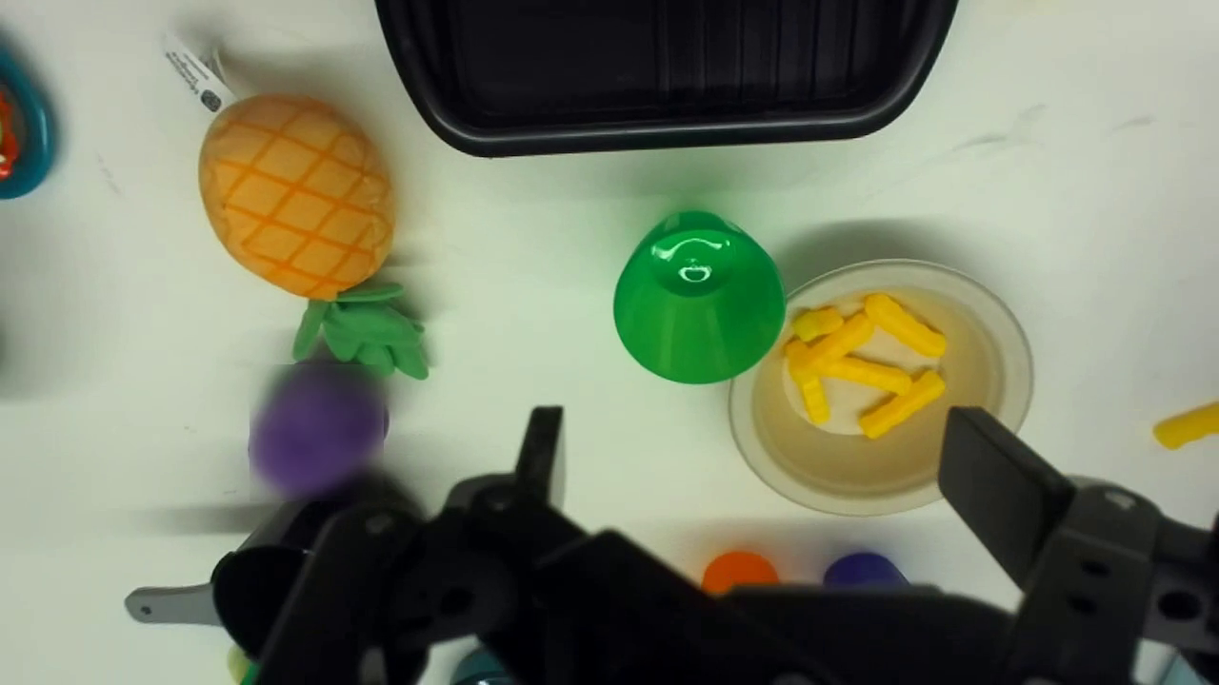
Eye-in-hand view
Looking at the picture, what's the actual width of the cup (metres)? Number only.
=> 0.078
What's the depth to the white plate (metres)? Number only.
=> 0.418
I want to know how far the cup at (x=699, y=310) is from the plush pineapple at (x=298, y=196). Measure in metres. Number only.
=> 0.192
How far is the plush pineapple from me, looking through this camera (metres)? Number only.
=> 0.317
